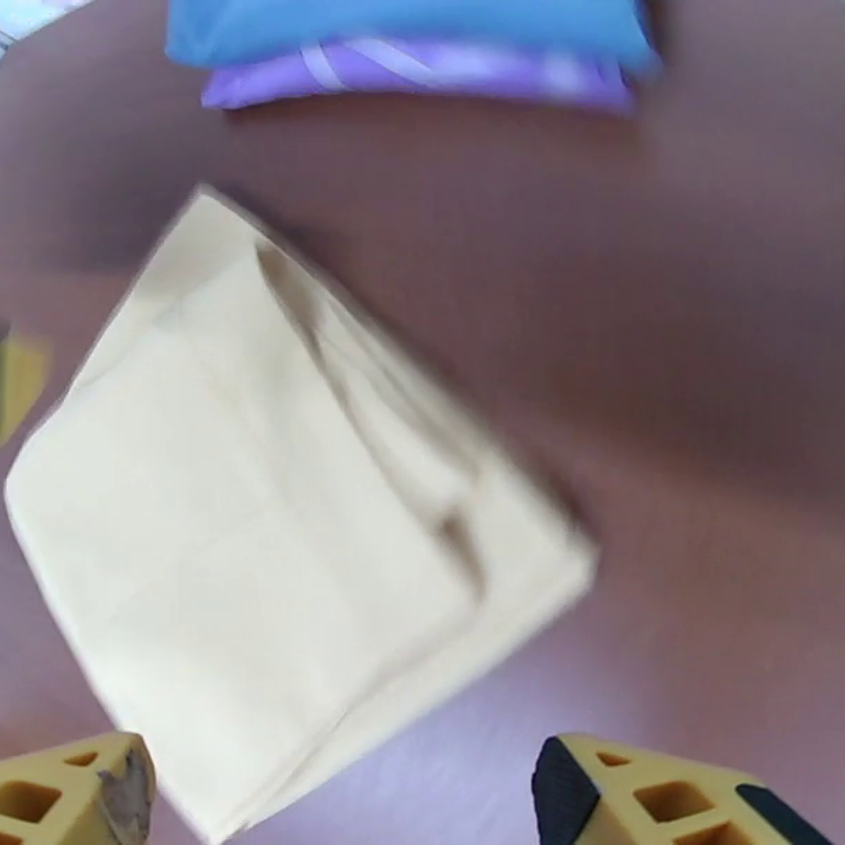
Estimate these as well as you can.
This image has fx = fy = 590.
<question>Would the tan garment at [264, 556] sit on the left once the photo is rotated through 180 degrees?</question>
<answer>no</answer>
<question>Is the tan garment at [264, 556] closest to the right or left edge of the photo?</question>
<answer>left</answer>
